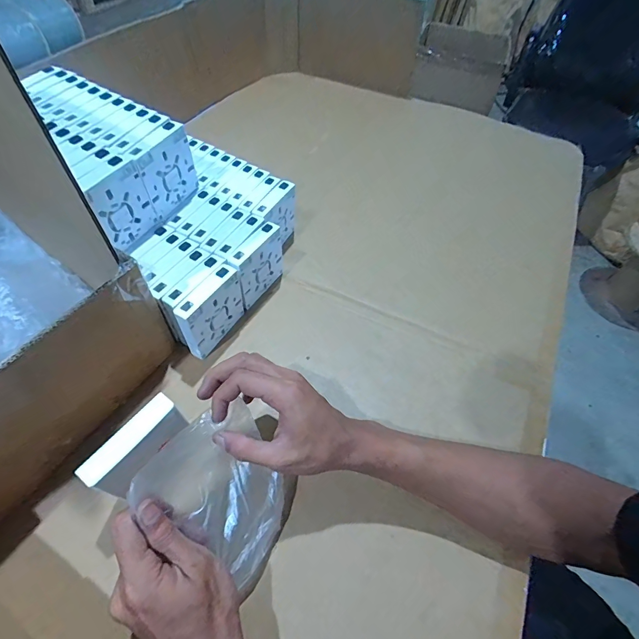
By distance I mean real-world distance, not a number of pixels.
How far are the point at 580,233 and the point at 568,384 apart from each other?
860 mm

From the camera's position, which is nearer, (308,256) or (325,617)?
(325,617)

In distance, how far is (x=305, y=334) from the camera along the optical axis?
48.0 centimetres

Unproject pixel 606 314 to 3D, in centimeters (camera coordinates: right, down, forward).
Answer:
(130.2, -2.1, 166.2)

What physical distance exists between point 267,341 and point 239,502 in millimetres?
195

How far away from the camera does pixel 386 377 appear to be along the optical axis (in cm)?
45.1

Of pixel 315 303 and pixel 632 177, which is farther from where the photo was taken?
pixel 632 177

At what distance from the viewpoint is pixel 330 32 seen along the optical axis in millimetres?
856

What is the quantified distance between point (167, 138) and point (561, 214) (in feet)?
2.21

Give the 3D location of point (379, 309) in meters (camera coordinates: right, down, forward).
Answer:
(0.084, -0.014, 0.519)

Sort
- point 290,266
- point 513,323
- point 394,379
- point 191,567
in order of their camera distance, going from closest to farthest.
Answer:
point 191,567, point 394,379, point 513,323, point 290,266

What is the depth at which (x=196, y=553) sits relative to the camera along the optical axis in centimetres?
27.0

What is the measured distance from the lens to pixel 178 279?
0.41 m

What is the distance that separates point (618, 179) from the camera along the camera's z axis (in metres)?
1.52

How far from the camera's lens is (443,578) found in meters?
0.33

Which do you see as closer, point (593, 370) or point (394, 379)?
point (394, 379)

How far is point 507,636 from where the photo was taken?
1.015ft

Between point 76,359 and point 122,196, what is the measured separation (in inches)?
7.40

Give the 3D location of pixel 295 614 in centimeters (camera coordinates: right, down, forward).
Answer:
(-2.1, 25.3, 31.5)

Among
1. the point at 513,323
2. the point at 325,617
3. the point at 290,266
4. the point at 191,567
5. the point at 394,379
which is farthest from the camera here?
the point at 290,266

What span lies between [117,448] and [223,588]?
5.44 inches

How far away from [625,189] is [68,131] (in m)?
2.01

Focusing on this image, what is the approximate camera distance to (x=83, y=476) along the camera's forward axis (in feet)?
0.95
